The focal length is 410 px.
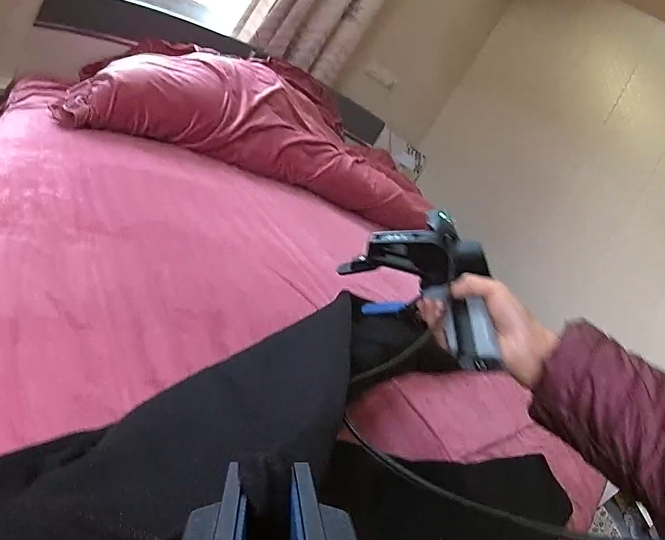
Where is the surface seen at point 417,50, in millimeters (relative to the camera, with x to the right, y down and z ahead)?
(563, -1393, 2264)

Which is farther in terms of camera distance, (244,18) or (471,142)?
(471,142)

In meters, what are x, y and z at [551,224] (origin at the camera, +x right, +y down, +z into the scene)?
(1.224, -0.313, 2.063)

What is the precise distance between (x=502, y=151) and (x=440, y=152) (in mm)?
455

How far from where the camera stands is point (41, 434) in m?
0.201

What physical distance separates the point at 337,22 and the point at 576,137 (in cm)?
141.8

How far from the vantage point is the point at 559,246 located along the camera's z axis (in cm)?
201.8

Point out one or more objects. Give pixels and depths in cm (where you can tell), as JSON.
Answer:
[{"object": "black cable", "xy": [475, 505]}, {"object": "crumpled pink duvet", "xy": [237, 109], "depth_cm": 108.4}, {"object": "pink bed", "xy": [118, 247], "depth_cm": 43.9}]

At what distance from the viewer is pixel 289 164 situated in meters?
1.199

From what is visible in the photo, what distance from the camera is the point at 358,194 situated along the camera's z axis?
1.378m

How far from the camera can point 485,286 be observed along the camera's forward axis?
364mm

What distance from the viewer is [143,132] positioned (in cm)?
91.7

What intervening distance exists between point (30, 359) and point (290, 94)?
1.355 m

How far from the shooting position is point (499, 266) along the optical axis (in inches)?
88.81

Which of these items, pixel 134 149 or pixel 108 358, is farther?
pixel 134 149

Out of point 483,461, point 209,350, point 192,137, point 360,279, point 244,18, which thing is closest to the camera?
point 209,350

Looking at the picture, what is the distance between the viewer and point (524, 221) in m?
2.176

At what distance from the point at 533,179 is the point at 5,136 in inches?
94.21
